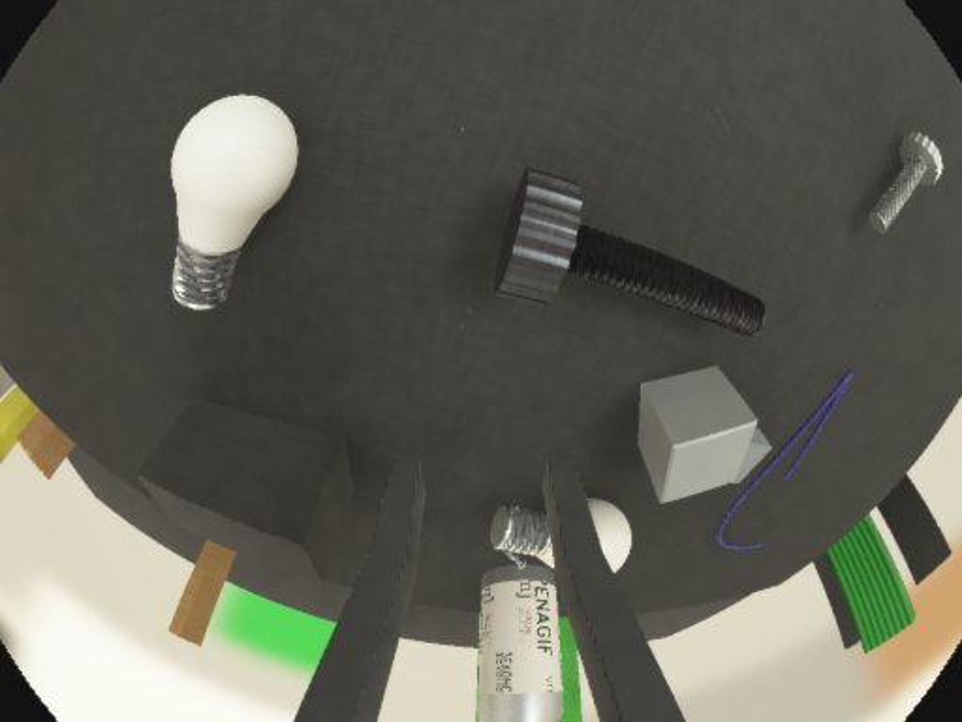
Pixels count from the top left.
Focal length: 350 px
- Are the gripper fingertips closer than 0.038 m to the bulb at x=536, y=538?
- no
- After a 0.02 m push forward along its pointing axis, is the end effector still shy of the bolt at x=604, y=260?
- yes
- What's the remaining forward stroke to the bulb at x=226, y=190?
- 0.023 m in the pointing direction.
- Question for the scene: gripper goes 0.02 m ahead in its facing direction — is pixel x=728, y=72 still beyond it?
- yes
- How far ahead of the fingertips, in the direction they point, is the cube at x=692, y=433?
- I'd say 0.018 m.
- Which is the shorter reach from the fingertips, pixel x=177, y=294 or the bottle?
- The answer is pixel x=177, y=294.
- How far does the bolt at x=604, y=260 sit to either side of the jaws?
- Close to 0.034 m to the right.
